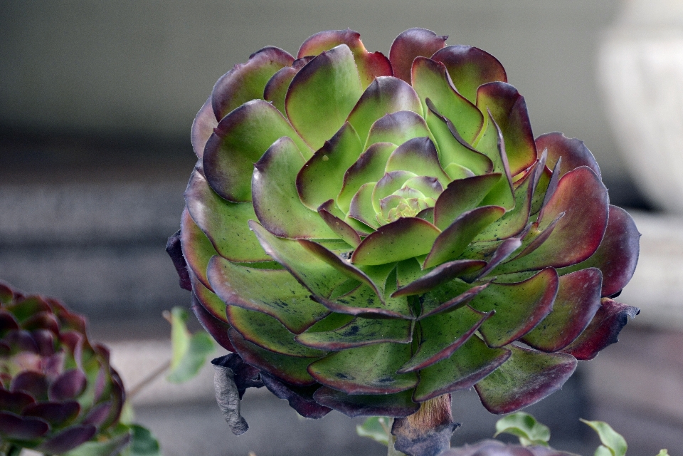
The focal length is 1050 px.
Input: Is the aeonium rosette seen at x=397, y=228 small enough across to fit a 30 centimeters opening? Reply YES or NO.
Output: YES
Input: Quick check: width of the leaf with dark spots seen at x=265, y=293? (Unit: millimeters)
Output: about 38 millimeters
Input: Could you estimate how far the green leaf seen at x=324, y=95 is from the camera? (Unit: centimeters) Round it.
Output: about 46 centimeters
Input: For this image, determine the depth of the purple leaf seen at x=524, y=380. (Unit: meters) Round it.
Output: about 0.42 meters
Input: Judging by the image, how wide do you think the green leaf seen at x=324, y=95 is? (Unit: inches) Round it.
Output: about 1 inch
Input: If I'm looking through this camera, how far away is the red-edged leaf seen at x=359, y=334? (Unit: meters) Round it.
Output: about 0.42 meters
